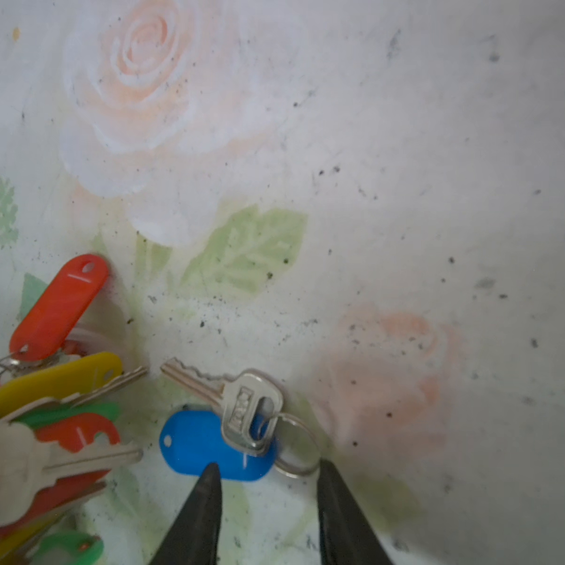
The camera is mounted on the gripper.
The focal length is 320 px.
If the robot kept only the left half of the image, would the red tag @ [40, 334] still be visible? Yes
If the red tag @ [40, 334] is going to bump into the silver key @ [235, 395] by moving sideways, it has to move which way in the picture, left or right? Right
